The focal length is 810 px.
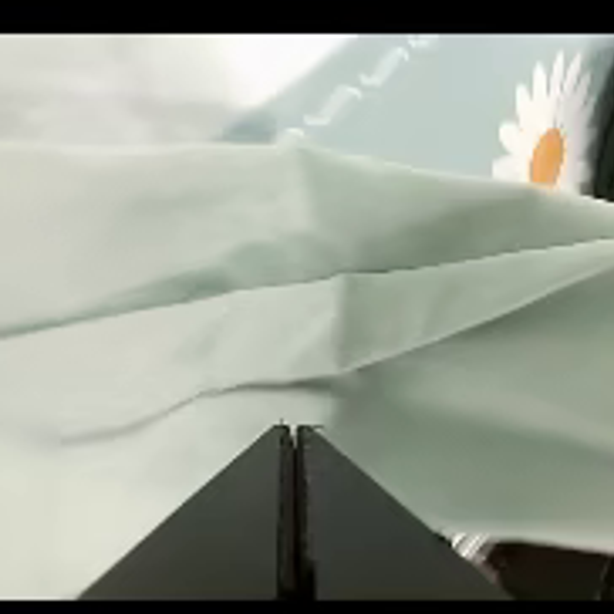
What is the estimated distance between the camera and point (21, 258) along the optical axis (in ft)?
0.795

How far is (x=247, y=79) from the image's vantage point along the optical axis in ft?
0.919

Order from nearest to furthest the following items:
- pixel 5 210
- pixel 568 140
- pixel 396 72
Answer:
pixel 5 210, pixel 396 72, pixel 568 140

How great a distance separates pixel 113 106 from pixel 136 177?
0.025 m

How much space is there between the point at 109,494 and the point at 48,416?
4.5cm

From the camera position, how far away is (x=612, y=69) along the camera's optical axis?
482 mm

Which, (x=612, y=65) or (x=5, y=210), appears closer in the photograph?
(x=5, y=210)

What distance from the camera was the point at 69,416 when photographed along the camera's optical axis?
0.893 ft

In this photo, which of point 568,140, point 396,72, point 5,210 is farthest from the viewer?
point 568,140

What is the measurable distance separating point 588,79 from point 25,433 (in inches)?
14.36

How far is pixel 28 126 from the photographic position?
0.228 meters

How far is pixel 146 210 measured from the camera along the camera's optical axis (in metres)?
0.269

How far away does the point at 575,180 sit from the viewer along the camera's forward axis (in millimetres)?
490

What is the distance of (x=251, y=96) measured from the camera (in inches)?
11.18

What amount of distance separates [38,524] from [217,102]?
0.157 meters

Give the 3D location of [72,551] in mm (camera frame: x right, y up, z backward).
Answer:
(-85, -89, -290)

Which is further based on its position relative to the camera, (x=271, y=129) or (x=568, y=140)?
(x=568, y=140)

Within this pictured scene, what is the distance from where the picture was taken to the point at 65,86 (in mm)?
232

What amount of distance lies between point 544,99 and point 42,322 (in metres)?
0.301

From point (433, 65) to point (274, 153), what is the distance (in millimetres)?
97

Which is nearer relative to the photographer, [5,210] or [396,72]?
[5,210]

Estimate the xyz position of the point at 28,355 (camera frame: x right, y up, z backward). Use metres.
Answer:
(-0.087, -0.015, -0.254)

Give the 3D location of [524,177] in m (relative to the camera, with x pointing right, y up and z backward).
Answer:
(0.118, 0.070, -0.441)
